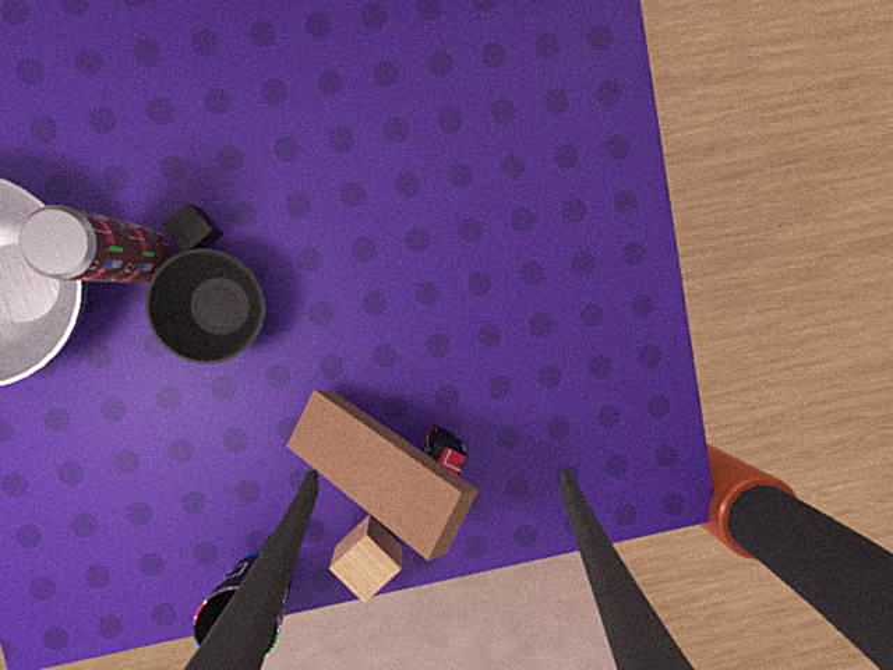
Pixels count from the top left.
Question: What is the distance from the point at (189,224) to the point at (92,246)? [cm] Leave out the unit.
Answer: 10.8

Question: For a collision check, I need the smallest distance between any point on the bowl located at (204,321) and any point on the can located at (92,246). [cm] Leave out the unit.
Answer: 0.6

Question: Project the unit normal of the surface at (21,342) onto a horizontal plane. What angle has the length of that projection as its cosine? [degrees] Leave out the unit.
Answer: 51

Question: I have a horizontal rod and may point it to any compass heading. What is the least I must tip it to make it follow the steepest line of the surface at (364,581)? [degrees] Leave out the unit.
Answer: 0

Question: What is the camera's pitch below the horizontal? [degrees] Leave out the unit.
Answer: 84

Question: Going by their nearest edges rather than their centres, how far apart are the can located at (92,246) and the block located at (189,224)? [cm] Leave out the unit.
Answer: 1.1

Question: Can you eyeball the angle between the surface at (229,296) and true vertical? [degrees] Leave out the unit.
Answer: 90

